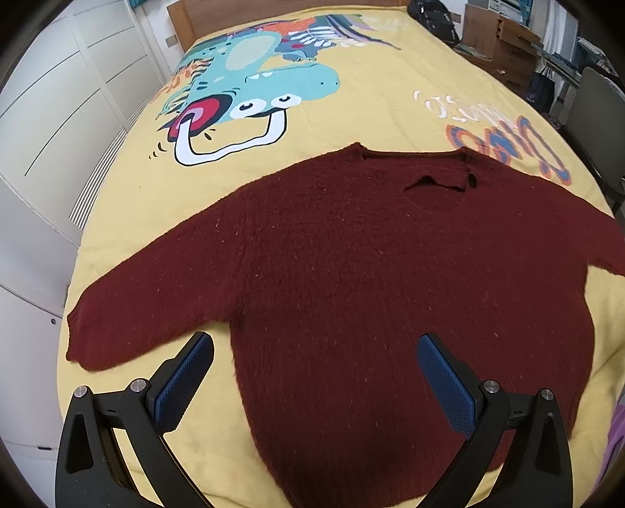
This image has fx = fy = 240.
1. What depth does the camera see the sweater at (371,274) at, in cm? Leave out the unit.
25.5
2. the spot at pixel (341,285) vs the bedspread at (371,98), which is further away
bedspread at (371,98)
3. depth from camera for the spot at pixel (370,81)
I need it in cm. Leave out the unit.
47.4
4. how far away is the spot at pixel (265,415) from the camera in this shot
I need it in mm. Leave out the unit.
203
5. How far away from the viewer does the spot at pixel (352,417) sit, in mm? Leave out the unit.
196
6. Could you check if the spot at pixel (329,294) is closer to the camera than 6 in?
no
